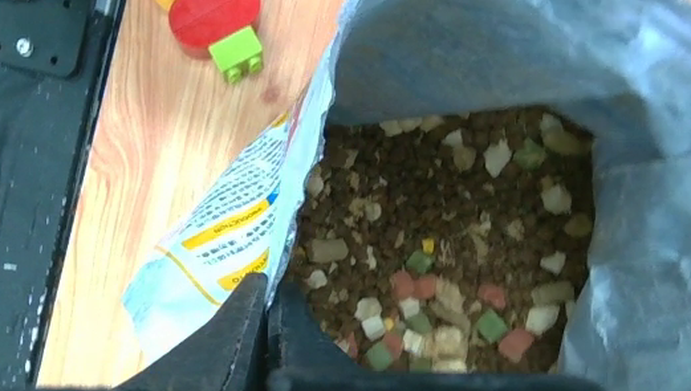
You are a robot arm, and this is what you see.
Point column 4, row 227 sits 37.5 cm from the camera.
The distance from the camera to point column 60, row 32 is 38.0 cm.
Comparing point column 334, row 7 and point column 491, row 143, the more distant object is point column 334, row 7.
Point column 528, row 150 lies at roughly 32.8 cm from the camera.
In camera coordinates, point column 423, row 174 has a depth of 32.3 cm.
